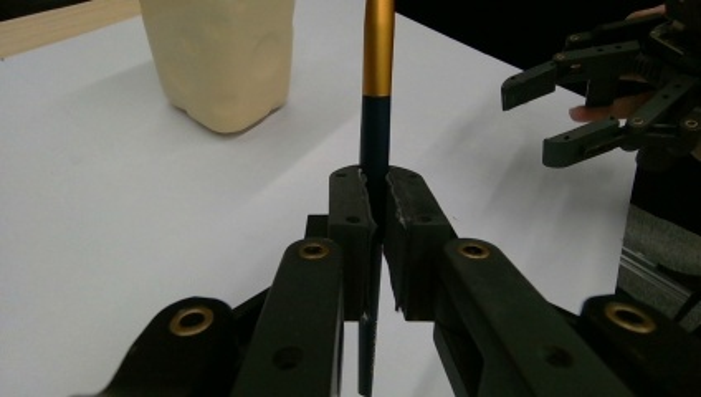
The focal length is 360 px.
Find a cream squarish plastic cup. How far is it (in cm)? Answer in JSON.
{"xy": [220, 40], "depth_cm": 22.0}
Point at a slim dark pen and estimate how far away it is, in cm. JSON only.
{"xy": [377, 52], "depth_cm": 8.5}
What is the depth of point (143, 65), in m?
0.327
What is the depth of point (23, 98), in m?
0.277
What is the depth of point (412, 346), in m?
0.209
